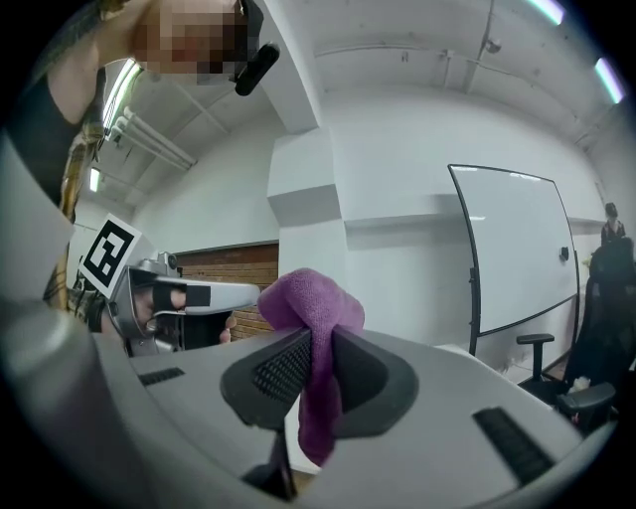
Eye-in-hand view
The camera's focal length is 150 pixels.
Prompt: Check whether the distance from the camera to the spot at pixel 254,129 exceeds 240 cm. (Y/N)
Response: N

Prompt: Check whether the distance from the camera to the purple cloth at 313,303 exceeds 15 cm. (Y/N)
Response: N

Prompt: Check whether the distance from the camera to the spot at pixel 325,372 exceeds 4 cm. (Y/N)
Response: Y

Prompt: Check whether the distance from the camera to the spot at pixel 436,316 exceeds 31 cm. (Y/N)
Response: Y

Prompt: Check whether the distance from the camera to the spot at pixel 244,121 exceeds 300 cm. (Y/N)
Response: N

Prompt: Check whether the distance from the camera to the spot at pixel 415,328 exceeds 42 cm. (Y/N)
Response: Y

